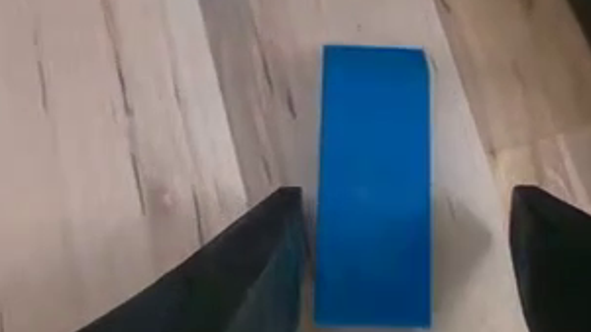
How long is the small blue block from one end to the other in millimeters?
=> 47 mm.
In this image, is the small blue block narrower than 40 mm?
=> Yes.
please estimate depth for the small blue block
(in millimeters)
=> 106 mm.
